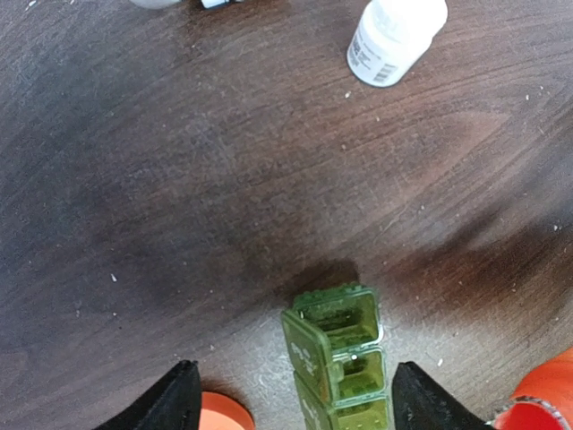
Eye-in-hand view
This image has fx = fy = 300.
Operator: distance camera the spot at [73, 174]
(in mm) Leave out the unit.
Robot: 143
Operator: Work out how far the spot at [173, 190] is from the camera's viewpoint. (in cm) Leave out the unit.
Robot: 14.5
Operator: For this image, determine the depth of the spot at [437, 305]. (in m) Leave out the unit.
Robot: 0.152
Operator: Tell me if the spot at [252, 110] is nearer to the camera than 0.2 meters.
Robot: yes
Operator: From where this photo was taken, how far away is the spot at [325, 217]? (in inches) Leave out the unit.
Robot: 5.8
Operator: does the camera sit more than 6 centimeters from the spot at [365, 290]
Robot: yes
